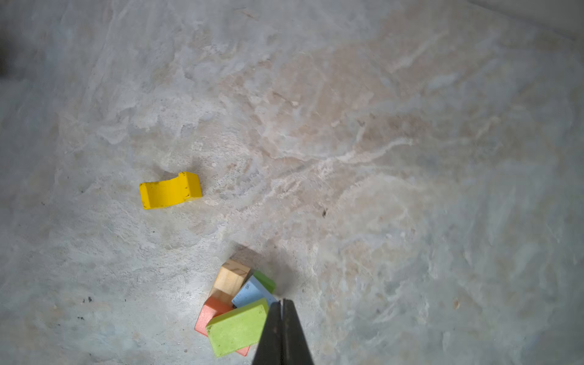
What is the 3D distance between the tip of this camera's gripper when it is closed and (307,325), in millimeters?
184

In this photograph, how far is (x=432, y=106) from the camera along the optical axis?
0.239 meters

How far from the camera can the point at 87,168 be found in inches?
10.67

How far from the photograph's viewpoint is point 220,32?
0.850 feet

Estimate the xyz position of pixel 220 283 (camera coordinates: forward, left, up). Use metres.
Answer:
(0.226, 0.067, -0.089)

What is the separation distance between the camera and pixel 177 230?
26.2 centimetres

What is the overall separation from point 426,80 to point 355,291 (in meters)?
0.246

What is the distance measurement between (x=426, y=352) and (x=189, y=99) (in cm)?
40.4

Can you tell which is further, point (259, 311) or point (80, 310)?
point (80, 310)

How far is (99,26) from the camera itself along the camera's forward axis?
0.271 meters

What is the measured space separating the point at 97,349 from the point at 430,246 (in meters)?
0.438

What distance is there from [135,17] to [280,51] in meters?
0.197

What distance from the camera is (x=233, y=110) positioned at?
0.257 m

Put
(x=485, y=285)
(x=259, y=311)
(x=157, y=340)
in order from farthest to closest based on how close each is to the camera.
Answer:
1. (x=157, y=340)
2. (x=485, y=285)
3. (x=259, y=311)

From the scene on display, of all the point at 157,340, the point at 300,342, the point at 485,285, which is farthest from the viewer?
the point at 157,340

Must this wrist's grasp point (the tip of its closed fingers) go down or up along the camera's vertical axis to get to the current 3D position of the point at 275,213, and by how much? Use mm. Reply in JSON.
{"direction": "up", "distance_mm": 31}

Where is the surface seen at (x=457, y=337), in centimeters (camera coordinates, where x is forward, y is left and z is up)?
(23.5, -20.3, -15.0)

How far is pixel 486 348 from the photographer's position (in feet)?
0.761

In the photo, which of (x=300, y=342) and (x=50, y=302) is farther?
(x=50, y=302)

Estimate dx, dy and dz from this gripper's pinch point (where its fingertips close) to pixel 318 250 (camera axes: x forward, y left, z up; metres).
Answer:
(0.153, -0.046, -0.011)

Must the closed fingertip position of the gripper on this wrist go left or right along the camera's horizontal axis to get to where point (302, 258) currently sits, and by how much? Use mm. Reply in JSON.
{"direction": "right", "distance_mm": 27}

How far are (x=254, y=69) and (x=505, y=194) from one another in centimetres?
32.4

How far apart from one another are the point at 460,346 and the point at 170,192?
1.242 ft

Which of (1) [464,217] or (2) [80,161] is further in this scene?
(2) [80,161]

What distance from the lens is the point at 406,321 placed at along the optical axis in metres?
0.239

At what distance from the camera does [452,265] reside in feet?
0.773

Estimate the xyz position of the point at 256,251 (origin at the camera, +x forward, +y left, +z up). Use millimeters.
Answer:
(253, 31, -63)
